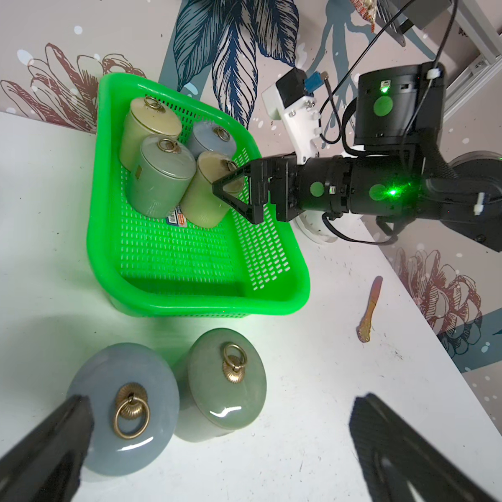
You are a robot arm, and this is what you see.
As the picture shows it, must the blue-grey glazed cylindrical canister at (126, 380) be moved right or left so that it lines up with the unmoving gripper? right
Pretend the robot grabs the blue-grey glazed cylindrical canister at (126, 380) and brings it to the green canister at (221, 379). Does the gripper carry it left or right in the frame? right
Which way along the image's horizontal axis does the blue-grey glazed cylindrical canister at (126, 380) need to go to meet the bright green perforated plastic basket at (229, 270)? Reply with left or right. right
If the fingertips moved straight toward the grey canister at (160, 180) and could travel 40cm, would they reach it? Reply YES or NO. YES
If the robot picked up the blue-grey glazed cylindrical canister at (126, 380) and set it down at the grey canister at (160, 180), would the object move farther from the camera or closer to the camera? farther
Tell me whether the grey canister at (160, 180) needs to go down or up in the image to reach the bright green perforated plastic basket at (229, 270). down
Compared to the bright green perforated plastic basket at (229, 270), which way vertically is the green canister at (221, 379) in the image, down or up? down
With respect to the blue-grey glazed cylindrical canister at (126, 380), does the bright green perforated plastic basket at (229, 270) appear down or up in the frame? up
